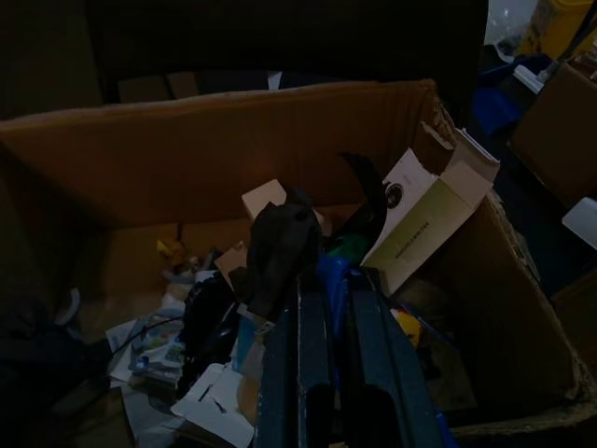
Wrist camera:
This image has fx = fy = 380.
If you measured from the camera, would the spot at x=70, y=199 or the white carton at x=424, y=219 be closer?

The white carton at x=424, y=219

Please identify which of the spot at x=537, y=16 and the spot at x=381, y=29 is nearest the camera.

The spot at x=381, y=29

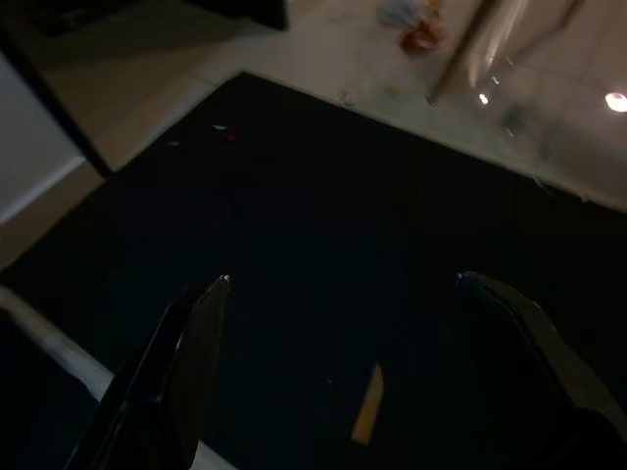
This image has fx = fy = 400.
If you measured from the camera, would the spot at x=509, y=151 or the tan scrap at x=368, y=415 be closer?

The tan scrap at x=368, y=415

Please identify which of the spot at x=510, y=319 and the spot at x=16, y=319 is nearest the camera.

The spot at x=510, y=319

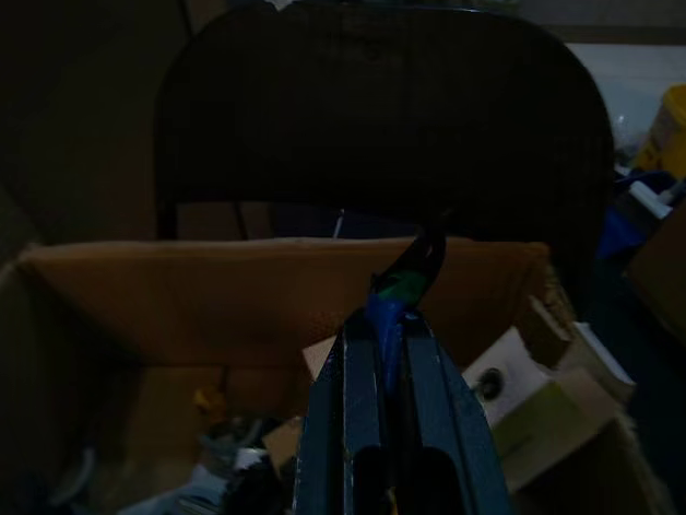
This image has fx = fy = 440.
If you measured from the camera, would the thin blue-green scrap at x=401, y=283 or the spot at x=153, y=467 be closer?

The thin blue-green scrap at x=401, y=283

Please identify which of the spot at x=527, y=271 and the spot at x=554, y=432 is nearest the camera.

The spot at x=554, y=432

